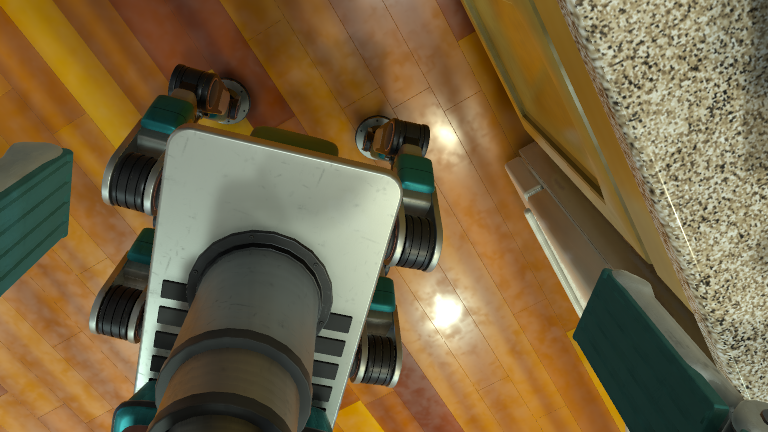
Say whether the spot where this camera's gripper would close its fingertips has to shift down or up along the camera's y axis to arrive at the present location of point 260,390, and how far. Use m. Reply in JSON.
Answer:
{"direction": "down", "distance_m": 0.155}

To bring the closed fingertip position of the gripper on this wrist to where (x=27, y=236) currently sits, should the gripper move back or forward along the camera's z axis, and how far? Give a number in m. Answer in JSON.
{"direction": "back", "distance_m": 0.032}

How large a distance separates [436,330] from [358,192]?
0.838 metres

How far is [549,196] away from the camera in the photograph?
1.124 metres

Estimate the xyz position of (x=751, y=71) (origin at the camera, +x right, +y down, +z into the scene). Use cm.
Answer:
(23.4, -9.2, 39.6)

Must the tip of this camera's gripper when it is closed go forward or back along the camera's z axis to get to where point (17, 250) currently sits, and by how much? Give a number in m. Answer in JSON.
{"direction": "back", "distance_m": 0.035}

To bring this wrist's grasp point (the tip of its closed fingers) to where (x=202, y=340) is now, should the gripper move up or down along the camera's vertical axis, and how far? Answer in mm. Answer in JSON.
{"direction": "down", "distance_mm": 115}

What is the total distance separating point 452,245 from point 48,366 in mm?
1044

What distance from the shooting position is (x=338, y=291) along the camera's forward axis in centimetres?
85.9

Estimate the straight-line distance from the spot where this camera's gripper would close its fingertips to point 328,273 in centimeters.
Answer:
68.2

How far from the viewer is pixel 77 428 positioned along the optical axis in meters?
1.630

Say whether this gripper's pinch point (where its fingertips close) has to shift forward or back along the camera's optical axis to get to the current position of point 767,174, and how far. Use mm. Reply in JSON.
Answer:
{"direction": "forward", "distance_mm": 254}

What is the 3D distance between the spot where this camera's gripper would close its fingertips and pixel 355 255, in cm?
66.8

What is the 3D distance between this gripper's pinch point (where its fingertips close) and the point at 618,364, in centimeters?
7.7

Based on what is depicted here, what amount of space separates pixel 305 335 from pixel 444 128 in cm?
75.0

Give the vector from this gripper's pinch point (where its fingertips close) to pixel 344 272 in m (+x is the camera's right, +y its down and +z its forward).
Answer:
(-0.043, 0.068, 0.676)

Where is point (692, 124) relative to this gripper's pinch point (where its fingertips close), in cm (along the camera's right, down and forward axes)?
(21.3, -6.9, 23.6)

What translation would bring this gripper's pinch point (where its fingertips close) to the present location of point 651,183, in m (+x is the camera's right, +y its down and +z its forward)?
(0.195, -0.032, 0.256)

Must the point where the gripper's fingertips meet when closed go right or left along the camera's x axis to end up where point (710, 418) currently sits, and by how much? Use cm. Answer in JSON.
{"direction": "right", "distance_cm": 7.7}

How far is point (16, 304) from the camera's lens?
1472 millimetres
